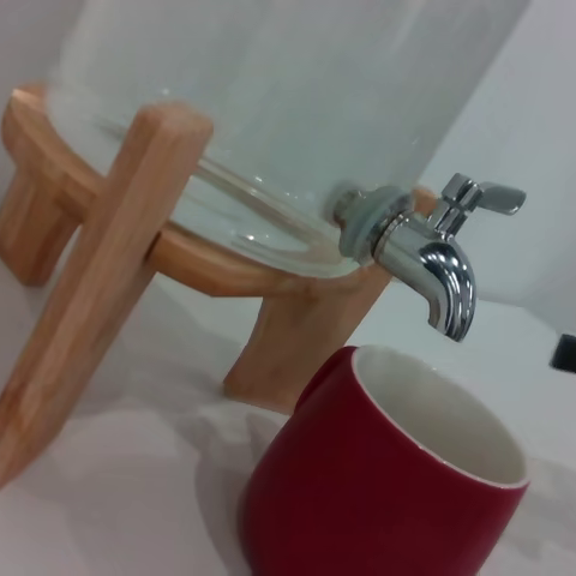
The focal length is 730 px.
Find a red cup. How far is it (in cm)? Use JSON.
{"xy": [391, 477], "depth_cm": 23.2}
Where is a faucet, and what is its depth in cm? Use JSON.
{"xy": [413, 245], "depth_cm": 25.5}
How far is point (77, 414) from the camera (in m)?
0.297
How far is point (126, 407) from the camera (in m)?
0.318
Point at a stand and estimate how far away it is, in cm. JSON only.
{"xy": [127, 243], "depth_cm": 21.4}
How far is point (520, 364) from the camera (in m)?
0.693
